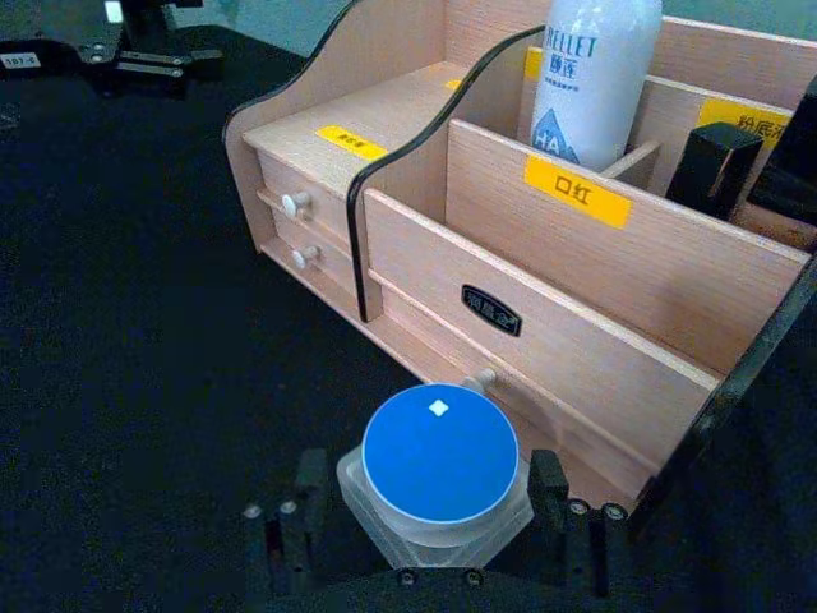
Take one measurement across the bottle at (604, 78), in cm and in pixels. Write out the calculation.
True size ~ 4.2 cm
Edges: (543, 61), (641, 89)
Size in pixels = sqrt((641 - 543)**2 + (89 - 61)**2) = 102 px
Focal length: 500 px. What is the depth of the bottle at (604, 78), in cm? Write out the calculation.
Distance = focal length * true size / size in pixels = 500 * 4.2 / 102 = 20.6 cm
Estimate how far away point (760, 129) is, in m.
0.20
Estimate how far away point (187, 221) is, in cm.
37.7
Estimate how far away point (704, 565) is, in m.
0.19
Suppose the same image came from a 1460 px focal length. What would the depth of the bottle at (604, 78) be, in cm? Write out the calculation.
Distance = focal length * true size / size in pixels = 1460 * 4.2 / 102 = 60.1 cm
